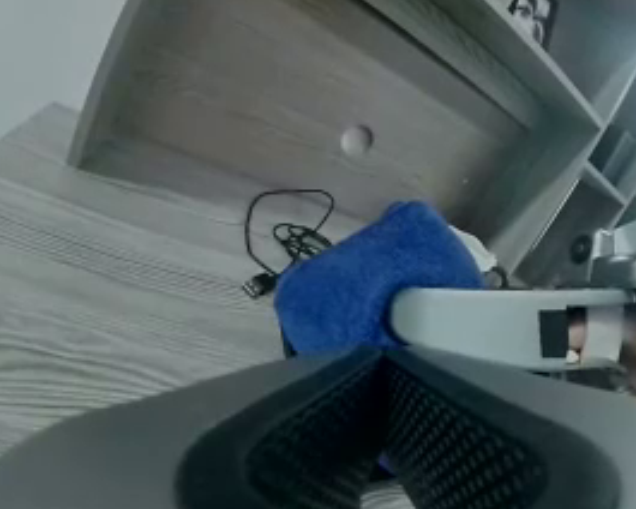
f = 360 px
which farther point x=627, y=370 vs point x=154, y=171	Point x=154, y=171
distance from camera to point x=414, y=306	15.5 cm
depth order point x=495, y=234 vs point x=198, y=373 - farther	Point x=495, y=234
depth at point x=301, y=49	40.6 cm
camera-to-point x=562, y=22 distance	45.3 cm
